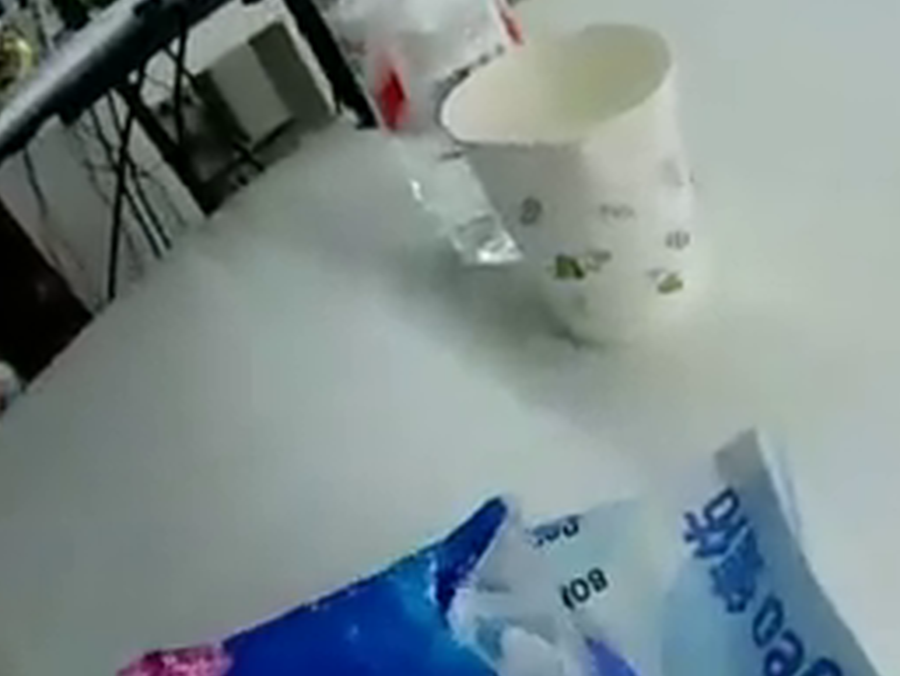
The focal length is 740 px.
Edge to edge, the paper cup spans 5 centimetres.
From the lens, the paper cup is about 17 centimetres away.
